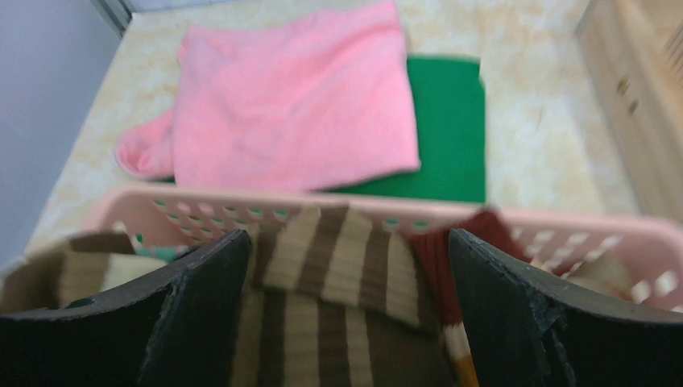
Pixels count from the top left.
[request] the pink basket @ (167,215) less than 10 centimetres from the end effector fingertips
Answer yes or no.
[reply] No.
